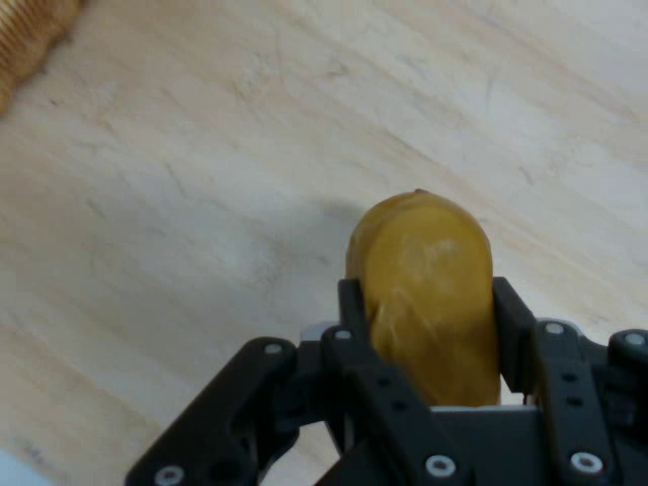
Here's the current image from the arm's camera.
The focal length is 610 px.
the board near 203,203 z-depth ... 28.1 cm
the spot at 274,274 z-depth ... 27.6 cm
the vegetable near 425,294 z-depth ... 17.1 cm
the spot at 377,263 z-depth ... 17.6 cm
